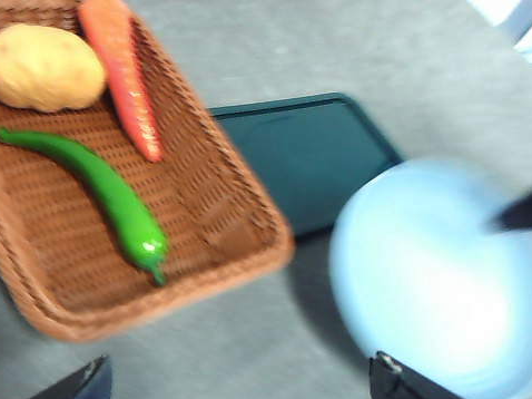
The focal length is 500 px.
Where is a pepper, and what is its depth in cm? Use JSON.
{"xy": [141, 239], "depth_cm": 35.1}
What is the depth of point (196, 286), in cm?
32.4
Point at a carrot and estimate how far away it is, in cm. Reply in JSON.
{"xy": [107, 22], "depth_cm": 41.1}
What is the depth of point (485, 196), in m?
0.465
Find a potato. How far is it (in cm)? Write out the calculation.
Location: (40, 67)
Endpoints: (37, 109), (46, 26)
Apparent span = √((46 - 37)² + (109 - 26)²) = 83 px
Physical span ≈ 6.2 cm
Depth = focal length × physical span / apparent span = 500 × 6.2 / 83 = 37.3 cm
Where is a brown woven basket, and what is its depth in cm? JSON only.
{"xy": [65, 272], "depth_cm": 35.1}
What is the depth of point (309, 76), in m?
0.609
